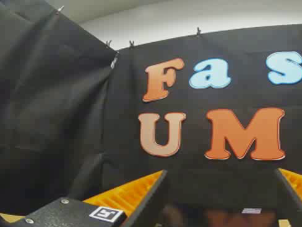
Is the point at (129, 24) more than 3 meters from where the picture was taken?

no

depth of the point at (268, 11)
Roughly is fine. Reply in plain English.

The z-distance from the camera to the point at (268, 11) is 1.5 meters.

Distance of the point at (114, 89) from the lens? Roughly is fine. Reply in plain English.

Relative to the camera, the point at (114, 89) sits at a depth of 1.4 meters.

The point at (205, 103) vs the point at (131, 22): is the first one farther from the camera?

no

If I'm looking through this camera, how far away is the point at (131, 98)? Roughly is fine. Reply in plain English.

Judging by eye, the point at (131, 98) is 1.3 meters from the camera.

How far into the scene is the point at (65, 123), counting from the camera? Roughly is fine. Reply in plain English.

In camera coordinates, the point at (65, 123) has a depth of 1.2 meters.

How far from the point at (205, 103) is the point at (268, 11)? Roughly is fine. Reply in plain English.

The estimated distance from the point at (205, 103) to the point at (268, 11) is 1.5 meters.

